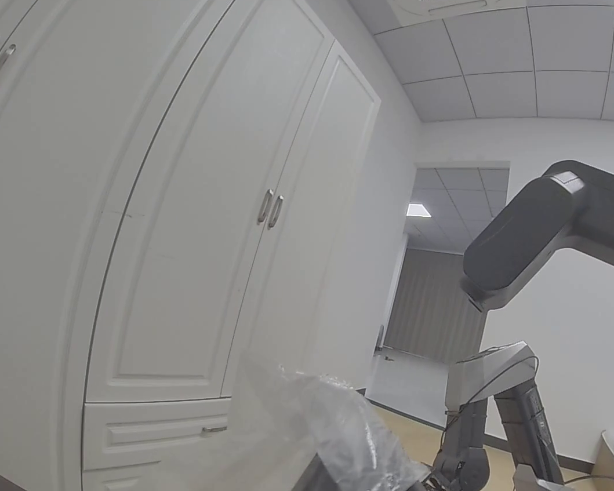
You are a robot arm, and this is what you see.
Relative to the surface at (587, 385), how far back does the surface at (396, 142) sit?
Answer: Roughly 1.31 meters
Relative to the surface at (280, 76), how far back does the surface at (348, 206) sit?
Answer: Roughly 0.31 meters
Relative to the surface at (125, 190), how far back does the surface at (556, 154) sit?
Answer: Roughly 1.36 meters
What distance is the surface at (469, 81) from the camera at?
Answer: Roughly 2.21 meters
